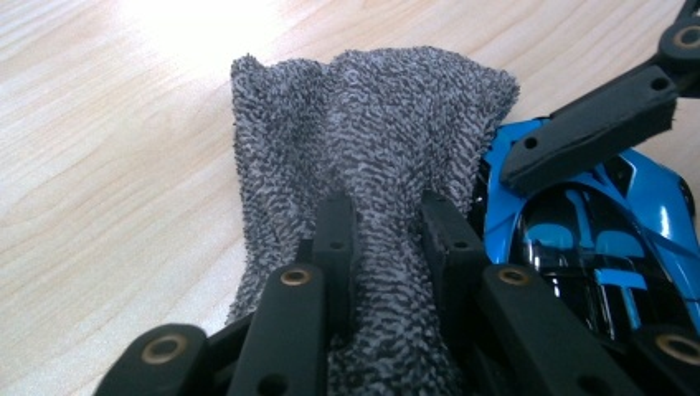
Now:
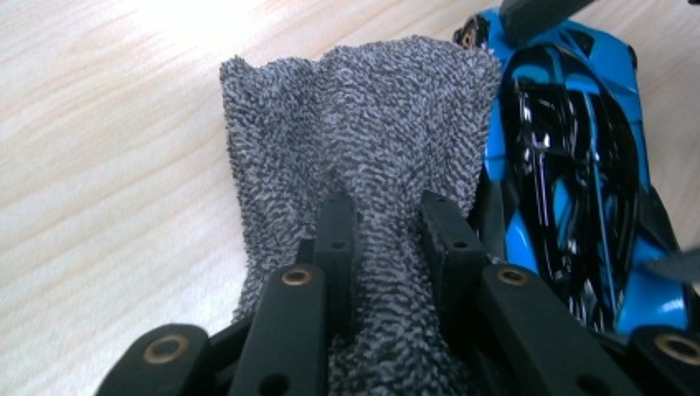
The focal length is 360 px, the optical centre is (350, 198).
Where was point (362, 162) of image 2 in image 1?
moved
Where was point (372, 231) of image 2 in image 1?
moved
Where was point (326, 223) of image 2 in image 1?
on the gripper
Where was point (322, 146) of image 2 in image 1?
moved
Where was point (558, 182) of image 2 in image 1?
moved
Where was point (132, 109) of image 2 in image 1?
[64, 296]
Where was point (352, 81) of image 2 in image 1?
moved
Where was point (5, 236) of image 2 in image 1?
out of view
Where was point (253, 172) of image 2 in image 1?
moved
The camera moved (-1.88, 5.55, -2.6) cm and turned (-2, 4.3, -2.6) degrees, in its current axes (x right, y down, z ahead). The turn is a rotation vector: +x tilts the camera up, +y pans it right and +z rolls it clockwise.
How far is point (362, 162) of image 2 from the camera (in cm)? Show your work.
In image 1: it moved, so can't triangulate
Estimated depth ~ 8.5 cm
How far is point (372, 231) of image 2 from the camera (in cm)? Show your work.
In image 1: it moved, so can't triangulate
Estimated depth ~ 7.9 cm
